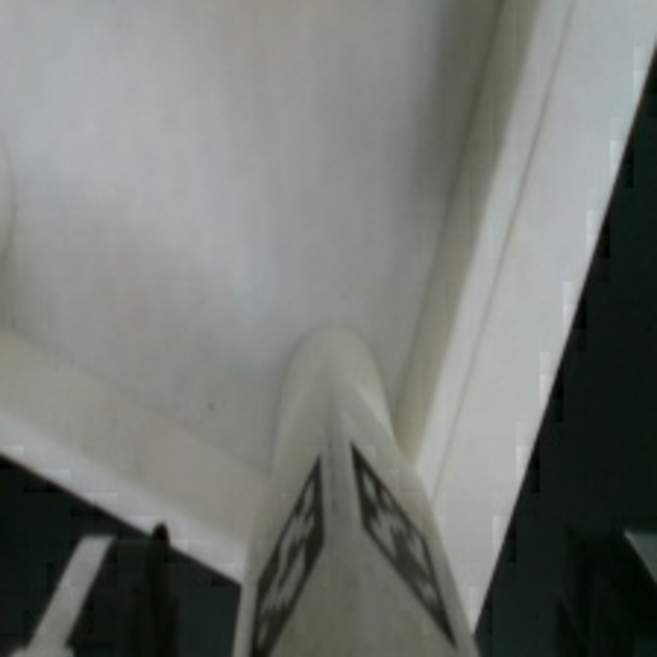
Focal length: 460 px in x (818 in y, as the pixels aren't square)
Input: The leg at (353, 544): more than 4 centimeters from the lens or not? Answer yes or no.
Output: yes
Input: The point at (285, 104): more than 6 centimeters from the lens or not? Answer yes or no.
Output: yes
Input: The point at (520, 77): more than 20 centimeters from the lens or not? Answer yes or no.
Output: no
Input: The point at (148, 259): more than 20 centimeters from the lens or not? Answer yes or no.
Output: no
Input: The point at (432, 156): more than 20 centimeters from the lens or not? Answer yes or no.
Output: no
Input: The point at (523, 611): more than 7 centimeters from the lens or not? Answer yes or no.
Output: yes
Input: How far do you reckon the leg at (353, 544) is from the point at (523, 611)? Tell me briefly.
Output: 12 centimeters or so.
Input: For this image, is the point at (344, 529) less than 3 centimeters away from the camera? Answer yes or no.
Output: no
